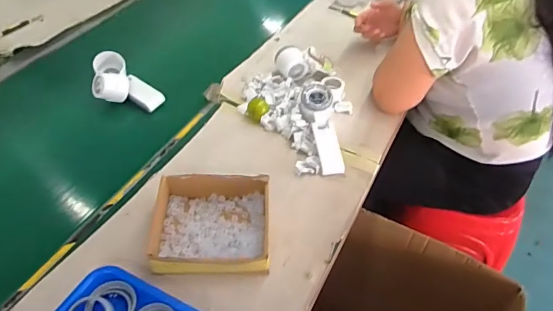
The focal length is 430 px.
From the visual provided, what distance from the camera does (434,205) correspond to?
109.9 centimetres

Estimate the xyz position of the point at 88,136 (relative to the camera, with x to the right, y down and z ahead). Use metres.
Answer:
(-0.447, -0.045, 1.013)

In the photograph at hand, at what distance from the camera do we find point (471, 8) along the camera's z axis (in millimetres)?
680

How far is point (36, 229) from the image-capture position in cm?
92.2

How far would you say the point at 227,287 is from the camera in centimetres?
58.9

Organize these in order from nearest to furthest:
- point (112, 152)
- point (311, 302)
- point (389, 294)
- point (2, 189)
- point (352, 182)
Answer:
point (311, 302)
point (352, 182)
point (2, 189)
point (112, 152)
point (389, 294)

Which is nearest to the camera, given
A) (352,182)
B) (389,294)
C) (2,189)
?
(352,182)

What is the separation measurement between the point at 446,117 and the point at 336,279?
65.3 centimetres

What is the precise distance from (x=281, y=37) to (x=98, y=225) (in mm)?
618

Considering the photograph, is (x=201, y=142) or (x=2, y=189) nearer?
(x=201, y=142)

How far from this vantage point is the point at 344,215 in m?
0.671

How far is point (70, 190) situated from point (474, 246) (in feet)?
3.334

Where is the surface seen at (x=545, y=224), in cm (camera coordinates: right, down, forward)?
(121.9, 31.5, 192.9)

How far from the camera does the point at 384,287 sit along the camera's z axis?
1.230 metres

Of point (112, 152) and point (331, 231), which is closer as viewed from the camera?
point (331, 231)

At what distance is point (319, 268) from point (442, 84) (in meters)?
0.450

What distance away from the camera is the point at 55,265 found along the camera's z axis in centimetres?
60.0

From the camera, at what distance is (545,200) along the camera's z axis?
1.954 meters

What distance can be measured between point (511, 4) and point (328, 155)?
1.229 ft

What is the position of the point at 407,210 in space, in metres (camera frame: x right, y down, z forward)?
(0.354, 0.150, 1.153)

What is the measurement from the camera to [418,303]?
1.144 m

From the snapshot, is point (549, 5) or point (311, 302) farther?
point (549, 5)

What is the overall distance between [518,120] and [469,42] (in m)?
0.201
